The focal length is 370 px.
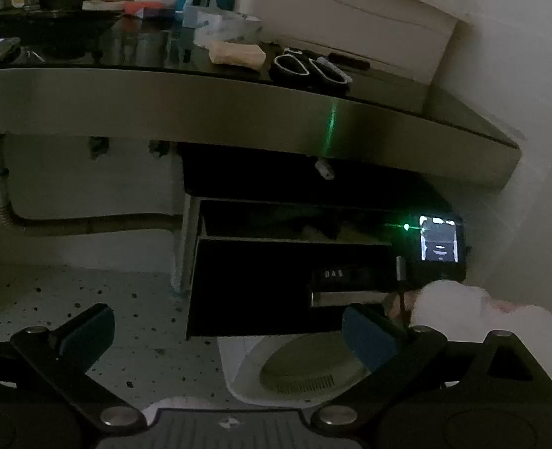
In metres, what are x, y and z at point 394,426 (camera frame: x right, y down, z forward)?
(0.023, 0.037, 0.059)

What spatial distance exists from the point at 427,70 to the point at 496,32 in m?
0.16

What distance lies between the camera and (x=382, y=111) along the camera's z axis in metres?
0.38

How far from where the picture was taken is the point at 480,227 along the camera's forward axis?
571 mm

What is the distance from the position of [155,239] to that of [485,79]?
3.063ft

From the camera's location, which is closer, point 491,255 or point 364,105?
point 364,105

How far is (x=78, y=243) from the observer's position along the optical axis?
0.99m

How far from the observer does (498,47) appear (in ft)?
1.65

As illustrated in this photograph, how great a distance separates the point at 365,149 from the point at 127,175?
2.170ft

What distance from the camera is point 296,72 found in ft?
1.26

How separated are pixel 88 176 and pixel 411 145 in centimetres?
75.8

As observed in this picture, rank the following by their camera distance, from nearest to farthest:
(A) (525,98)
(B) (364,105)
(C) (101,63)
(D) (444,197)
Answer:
(C) (101,63) → (B) (364,105) → (A) (525,98) → (D) (444,197)

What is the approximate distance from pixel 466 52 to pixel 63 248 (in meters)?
1.16

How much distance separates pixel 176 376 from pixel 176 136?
70.1 centimetres

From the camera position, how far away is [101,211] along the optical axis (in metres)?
0.89

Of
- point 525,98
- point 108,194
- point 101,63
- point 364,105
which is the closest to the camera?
point 101,63

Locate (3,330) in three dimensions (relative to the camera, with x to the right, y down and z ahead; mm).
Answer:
(-719, 293, 768)

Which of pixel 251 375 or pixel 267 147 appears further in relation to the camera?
pixel 251 375

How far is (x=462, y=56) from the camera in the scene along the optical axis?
587 mm

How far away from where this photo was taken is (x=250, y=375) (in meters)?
0.70

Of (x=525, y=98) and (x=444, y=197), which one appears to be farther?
(x=444, y=197)

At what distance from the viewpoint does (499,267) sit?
526mm

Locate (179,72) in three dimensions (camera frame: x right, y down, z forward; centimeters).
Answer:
(-8.5, -14.0, 31.1)
